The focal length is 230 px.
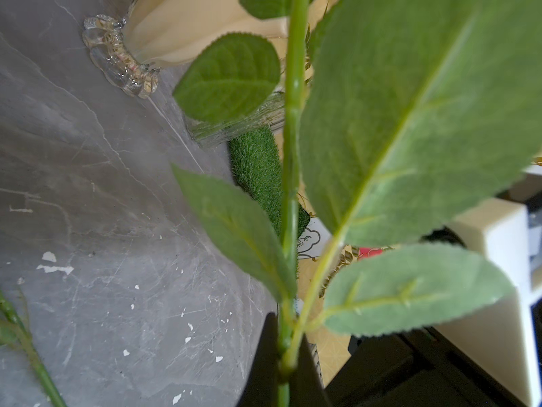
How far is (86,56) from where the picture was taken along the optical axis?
0.254 meters

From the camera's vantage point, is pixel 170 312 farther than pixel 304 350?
Yes

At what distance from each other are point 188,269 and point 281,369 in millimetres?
280

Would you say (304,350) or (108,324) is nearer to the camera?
(304,350)

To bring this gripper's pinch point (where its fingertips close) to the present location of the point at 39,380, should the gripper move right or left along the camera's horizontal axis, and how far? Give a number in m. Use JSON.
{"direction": "left", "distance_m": 0.168}

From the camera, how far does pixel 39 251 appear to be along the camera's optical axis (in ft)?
0.607

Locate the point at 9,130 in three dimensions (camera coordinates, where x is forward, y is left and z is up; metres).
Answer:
(0.184, 0.206, 0.054)

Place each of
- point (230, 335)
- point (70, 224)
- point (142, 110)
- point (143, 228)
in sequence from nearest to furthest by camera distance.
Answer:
point (70, 224), point (143, 228), point (142, 110), point (230, 335)

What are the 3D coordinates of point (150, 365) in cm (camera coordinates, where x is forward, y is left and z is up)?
(24.5, 12.5, -15.7)

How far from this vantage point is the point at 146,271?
0.264 m

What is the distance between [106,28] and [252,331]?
0.473 metres

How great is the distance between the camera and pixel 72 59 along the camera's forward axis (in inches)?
9.47

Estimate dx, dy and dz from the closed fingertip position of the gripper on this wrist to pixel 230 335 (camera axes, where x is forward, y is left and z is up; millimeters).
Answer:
(273, 67, -149)

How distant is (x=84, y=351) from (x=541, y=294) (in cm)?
28.6

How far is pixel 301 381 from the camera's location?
0.063m

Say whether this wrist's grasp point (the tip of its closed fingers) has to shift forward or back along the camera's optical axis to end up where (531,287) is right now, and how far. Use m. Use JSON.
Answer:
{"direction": "back", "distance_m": 0.026}

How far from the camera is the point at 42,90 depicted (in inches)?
8.26

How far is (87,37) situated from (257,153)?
35.3cm

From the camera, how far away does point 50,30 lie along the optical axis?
0.227m

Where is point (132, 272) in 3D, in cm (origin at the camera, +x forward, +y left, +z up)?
(24.9, 14.7, -6.8)

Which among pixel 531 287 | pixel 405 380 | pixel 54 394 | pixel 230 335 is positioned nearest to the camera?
pixel 531 287

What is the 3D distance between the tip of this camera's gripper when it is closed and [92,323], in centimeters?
20.0

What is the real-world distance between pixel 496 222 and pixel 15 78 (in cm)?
32.7

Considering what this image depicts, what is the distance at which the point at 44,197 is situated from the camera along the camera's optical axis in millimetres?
195

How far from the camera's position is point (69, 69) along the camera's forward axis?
235 mm

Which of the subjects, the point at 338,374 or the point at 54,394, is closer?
the point at 338,374

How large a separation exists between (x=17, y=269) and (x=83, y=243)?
1.74 inches
